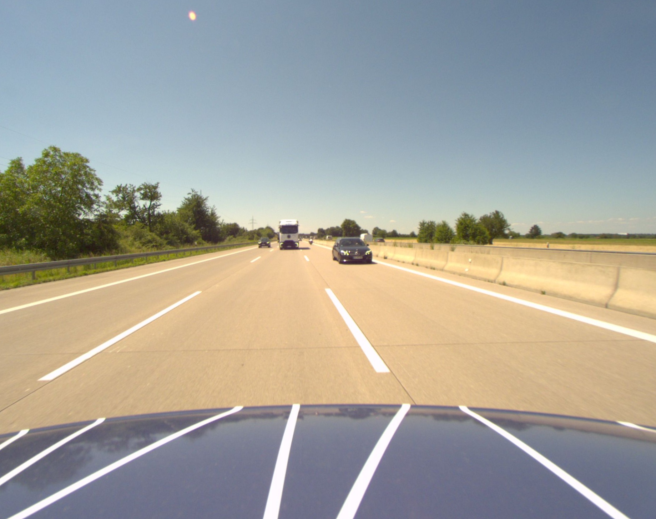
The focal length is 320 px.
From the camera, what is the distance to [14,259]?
20106mm

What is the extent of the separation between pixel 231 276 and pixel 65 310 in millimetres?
6829

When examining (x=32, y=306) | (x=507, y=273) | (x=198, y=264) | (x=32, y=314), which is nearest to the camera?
(x=32, y=314)

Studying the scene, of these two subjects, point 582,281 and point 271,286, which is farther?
point 271,286

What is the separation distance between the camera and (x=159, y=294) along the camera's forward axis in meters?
9.58

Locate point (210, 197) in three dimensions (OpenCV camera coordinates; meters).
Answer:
(-27.45, -14.28, 72.01)

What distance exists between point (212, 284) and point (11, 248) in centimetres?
2328

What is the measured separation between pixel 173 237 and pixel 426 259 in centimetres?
4275

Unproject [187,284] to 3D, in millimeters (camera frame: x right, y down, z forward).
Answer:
(-5279, 918, 11711)

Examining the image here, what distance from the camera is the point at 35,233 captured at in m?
24.8

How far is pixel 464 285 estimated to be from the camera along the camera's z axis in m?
11.1

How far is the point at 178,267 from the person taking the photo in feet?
62.6

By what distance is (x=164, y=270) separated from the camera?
16.9 m

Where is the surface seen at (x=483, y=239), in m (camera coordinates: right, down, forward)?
(25.60, -3.45, 57.03)

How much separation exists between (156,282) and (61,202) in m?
20.1

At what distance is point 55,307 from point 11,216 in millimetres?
24713

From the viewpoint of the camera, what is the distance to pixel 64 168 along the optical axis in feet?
83.2

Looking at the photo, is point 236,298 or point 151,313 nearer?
point 151,313

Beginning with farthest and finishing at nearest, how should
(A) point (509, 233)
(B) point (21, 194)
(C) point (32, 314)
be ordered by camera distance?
(A) point (509, 233) → (B) point (21, 194) → (C) point (32, 314)

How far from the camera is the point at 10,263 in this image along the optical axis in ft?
64.3

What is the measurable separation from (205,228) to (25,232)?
4357 centimetres

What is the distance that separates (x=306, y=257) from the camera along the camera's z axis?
25948 millimetres
